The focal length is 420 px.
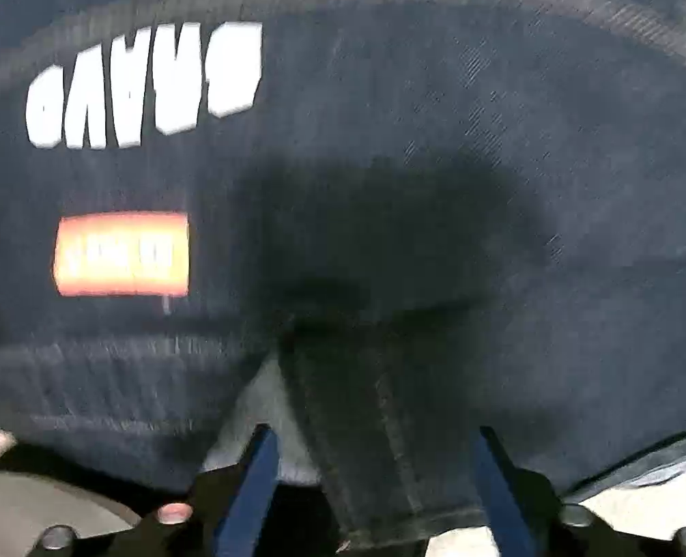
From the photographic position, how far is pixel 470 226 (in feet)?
0.407

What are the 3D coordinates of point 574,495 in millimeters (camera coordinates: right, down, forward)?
(84, 77, 122)

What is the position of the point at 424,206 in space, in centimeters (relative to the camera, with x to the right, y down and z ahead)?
(2.4, -2.2, 12.4)

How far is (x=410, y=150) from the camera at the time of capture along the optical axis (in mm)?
121

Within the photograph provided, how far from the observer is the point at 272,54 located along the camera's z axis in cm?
11.6

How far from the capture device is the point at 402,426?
131mm

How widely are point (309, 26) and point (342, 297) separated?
0.086 metres

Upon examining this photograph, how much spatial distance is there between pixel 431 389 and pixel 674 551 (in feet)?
0.292

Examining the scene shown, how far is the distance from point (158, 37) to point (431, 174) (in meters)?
0.102

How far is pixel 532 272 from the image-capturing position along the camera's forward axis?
0.124m

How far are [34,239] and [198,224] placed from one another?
0.080 m

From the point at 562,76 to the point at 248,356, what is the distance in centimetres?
13.8

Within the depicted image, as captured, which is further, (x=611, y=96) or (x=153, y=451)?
(x=153, y=451)

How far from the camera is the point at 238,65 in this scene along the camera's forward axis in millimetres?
118

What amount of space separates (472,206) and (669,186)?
2.93 inches

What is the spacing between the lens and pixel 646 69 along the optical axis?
104 mm

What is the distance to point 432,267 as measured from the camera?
0.420 feet

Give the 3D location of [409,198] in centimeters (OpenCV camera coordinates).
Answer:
(1.9, -2.4, 12.4)

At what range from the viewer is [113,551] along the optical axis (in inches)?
2.52
